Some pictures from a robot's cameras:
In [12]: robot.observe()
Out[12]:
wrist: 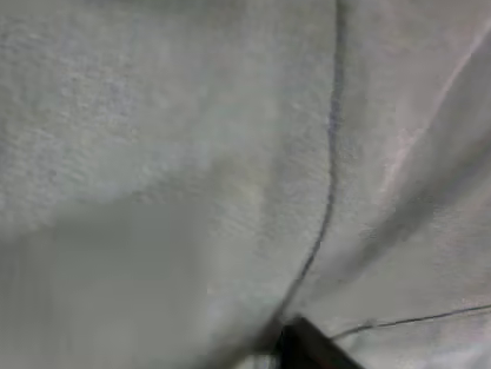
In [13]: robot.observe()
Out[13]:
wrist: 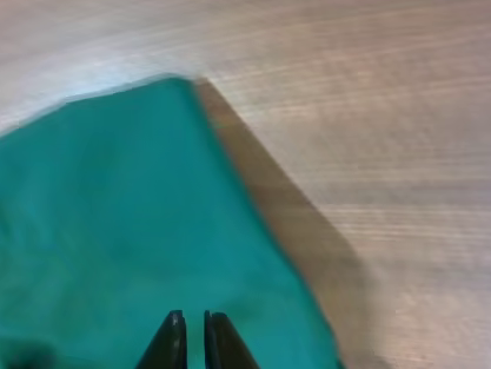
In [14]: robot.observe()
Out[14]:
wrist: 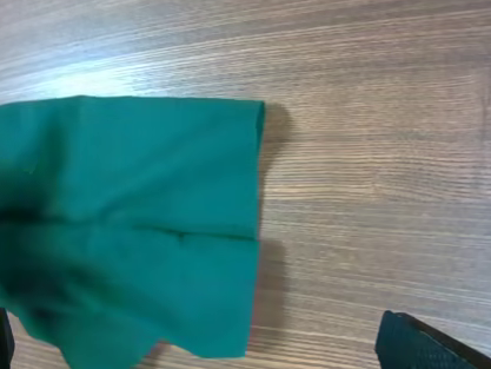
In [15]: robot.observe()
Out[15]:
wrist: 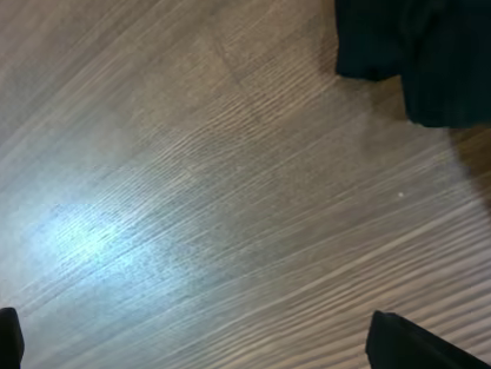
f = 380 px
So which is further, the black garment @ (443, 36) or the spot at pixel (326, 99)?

The spot at pixel (326, 99)

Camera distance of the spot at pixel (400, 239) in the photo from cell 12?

4.2 inches

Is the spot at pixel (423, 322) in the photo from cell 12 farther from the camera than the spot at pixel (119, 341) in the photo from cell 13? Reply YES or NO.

NO

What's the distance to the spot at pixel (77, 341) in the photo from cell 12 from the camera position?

2.4 inches

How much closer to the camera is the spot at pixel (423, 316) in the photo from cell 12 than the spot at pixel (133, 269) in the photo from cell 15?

8.8 inches

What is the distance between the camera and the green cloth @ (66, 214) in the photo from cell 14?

16.0 inches

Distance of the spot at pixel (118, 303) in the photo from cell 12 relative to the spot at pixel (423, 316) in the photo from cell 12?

4.0 inches

